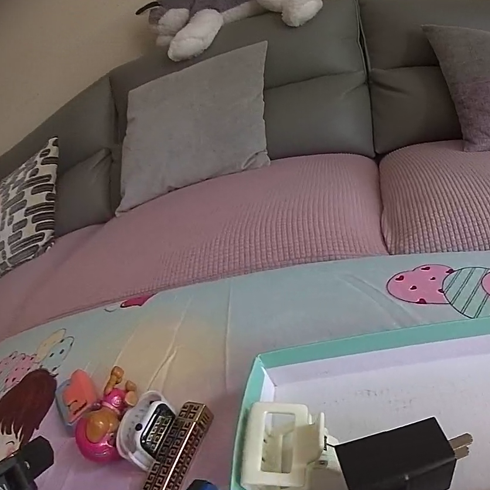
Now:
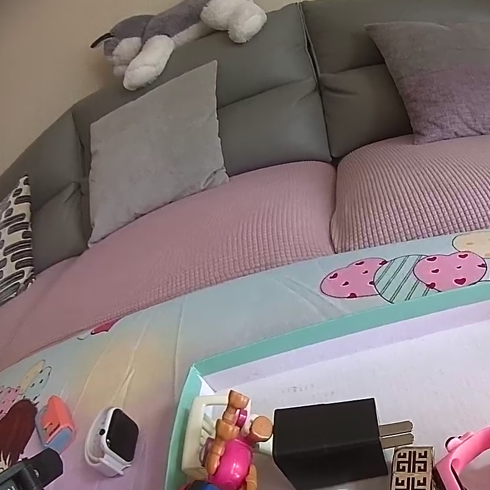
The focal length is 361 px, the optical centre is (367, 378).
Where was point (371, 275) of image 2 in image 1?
[439, 282]
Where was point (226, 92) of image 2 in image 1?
[274, 74]
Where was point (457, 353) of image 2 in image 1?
out of view
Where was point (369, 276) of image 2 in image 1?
[437, 283]
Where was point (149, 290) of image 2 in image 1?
[187, 267]
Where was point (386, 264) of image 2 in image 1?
[453, 273]
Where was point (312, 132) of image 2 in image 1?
[358, 126]
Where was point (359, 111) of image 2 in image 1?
[408, 111]
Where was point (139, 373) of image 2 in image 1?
[181, 355]
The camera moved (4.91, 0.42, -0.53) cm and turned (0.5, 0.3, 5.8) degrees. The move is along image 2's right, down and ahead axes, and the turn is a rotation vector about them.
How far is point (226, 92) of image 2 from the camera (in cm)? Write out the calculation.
Same point in image 1: (274, 74)
Lens distortion: too large to triangulate
Depth ≈ 66.5 cm
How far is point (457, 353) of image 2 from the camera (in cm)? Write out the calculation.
Same point in image 1: out of view, so can't triangulate
Depth ≈ 22.7 cm
